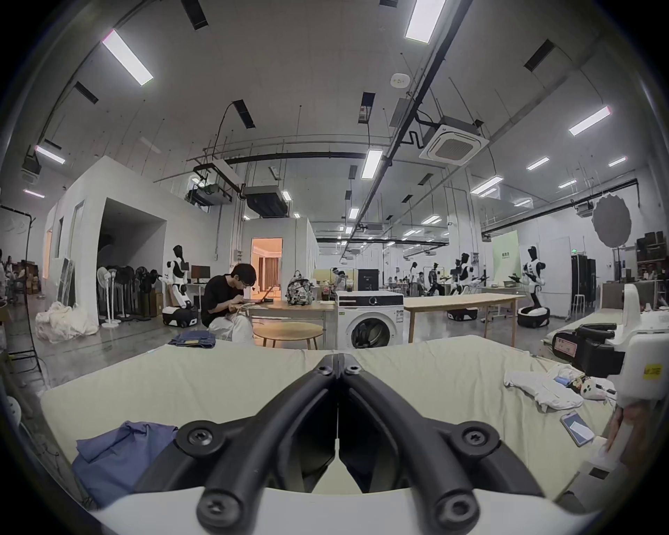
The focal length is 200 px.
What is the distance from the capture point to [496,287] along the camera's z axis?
384.9 cm

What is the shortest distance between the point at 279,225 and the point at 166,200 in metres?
3.89

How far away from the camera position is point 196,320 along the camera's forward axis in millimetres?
3197

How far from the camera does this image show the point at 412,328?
1749 mm

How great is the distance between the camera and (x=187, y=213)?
4.64 metres

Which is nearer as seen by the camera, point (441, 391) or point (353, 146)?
point (441, 391)

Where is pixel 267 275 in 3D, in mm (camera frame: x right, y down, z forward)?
(-2488, 278, 7094)

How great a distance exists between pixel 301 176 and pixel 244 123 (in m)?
3.74

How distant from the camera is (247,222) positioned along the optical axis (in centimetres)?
673.2

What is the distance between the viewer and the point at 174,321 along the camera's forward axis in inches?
110.89

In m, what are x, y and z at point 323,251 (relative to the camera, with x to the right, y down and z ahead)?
(-0.539, -0.762, 9.095)

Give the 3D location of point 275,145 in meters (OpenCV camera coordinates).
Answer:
(-1.907, -3.944, 5.414)

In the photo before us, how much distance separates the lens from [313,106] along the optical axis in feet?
13.18

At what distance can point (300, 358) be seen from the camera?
0.96m

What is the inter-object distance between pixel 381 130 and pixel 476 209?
14.930 ft

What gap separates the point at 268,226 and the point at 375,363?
6728mm

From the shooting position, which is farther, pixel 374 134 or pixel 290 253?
pixel 290 253

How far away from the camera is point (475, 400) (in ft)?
1.51

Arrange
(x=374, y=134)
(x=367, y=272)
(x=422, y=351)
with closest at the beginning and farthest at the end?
(x=422, y=351) → (x=374, y=134) → (x=367, y=272)

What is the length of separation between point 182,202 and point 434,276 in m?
8.50

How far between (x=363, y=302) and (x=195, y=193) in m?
5.99

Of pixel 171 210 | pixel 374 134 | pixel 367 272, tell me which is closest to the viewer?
pixel 171 210

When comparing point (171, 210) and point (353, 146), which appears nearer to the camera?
point (171, 210)
